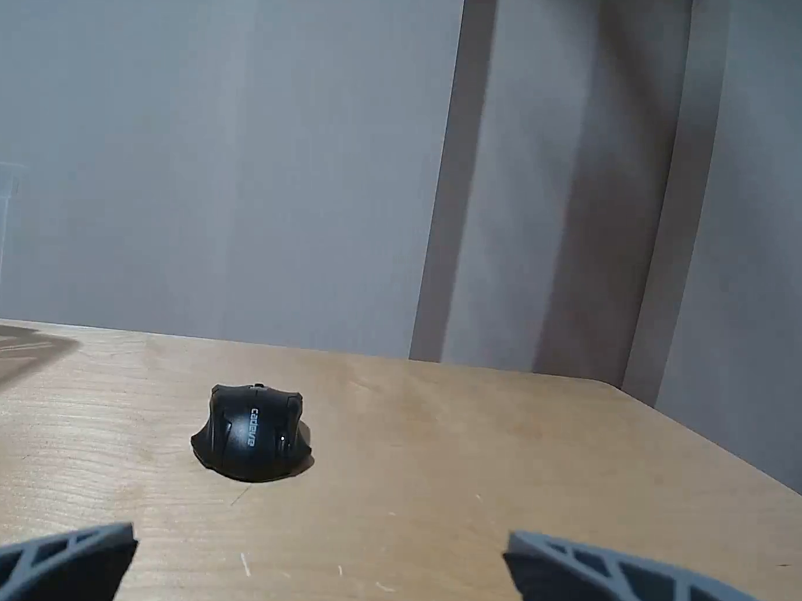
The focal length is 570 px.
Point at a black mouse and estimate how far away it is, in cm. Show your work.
Pixel: (253, 437)
Edges: (195, 435), (305, 431)
Size in the image = √((305 - 195)² + (435 - 431)²) = 110 px
Actual size ≈ 6.9 cm
Distance from the camera = focal length · actual size / size in the image = 570 · 6.9 / 110 = 35.8 cm
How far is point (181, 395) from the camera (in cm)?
44.2
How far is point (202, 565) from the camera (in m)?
0.243
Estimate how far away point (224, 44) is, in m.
1.443
